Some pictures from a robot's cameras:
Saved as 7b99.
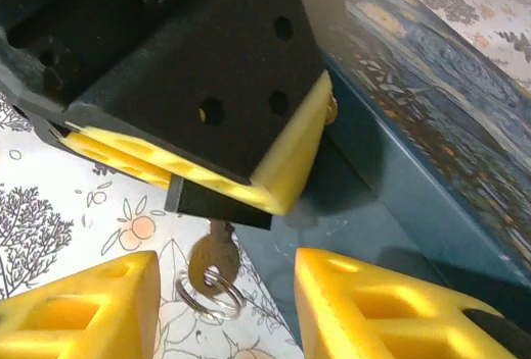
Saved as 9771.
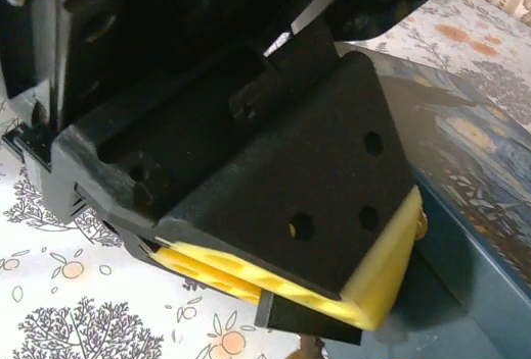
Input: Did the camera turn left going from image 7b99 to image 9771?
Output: yes
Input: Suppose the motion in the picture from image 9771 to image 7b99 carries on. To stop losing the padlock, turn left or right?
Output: left
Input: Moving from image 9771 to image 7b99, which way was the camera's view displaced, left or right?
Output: right
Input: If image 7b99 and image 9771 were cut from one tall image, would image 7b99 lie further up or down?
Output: down
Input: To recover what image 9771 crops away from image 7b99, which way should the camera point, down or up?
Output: down
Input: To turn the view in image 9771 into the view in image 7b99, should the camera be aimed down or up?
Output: down
